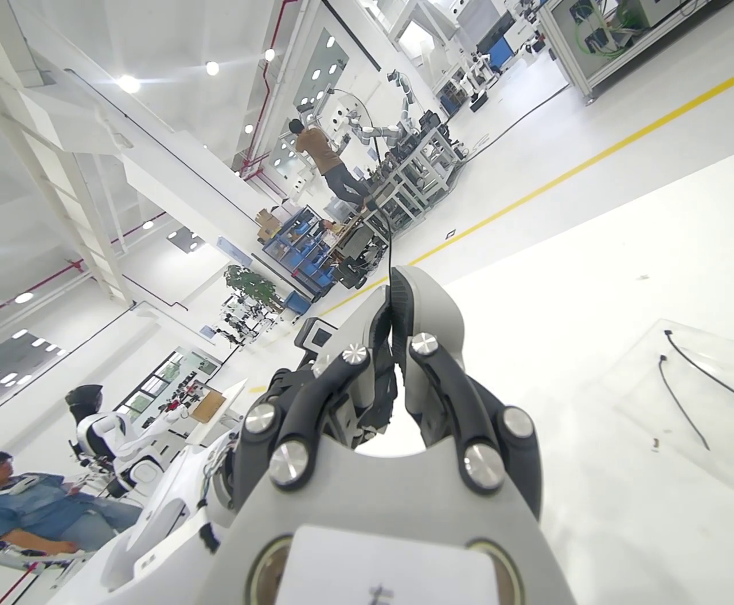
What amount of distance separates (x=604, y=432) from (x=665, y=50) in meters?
3.290

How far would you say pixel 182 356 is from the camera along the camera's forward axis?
5.266m

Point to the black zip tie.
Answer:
[390,252]

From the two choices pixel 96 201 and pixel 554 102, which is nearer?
pixel 554 102

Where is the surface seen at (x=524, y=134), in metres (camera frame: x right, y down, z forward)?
(1.681, -1.840, 3.158)

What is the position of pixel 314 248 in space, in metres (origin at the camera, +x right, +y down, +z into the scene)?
(-1.340, -0.625, 4.604)

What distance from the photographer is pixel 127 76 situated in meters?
3.627

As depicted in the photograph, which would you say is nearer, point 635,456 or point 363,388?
point 363,388

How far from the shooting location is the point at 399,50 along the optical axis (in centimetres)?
518.9

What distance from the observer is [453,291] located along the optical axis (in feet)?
2.139

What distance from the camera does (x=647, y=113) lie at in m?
1.666

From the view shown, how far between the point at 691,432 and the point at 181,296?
735.4 centimetres

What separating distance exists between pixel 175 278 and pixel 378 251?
15.847 ft

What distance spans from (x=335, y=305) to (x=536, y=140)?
3447 mm

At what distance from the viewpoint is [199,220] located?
4124 millimetres

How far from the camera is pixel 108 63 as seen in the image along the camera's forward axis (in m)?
3.400

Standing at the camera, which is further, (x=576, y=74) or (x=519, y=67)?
(x=519, y=67)

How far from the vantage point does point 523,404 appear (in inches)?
13.11
